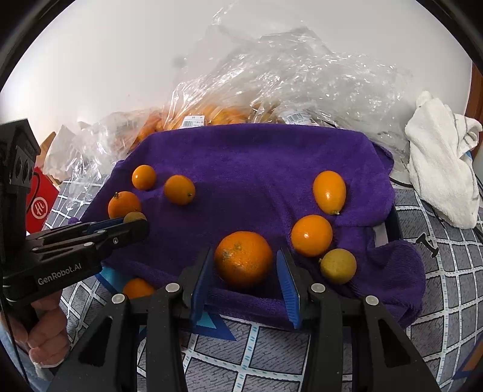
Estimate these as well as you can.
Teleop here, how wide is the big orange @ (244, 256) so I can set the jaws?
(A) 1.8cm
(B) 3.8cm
(B)
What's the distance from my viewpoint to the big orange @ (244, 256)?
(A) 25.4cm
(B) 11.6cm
(B)
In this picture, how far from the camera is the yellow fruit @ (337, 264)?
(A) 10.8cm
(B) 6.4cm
(A)
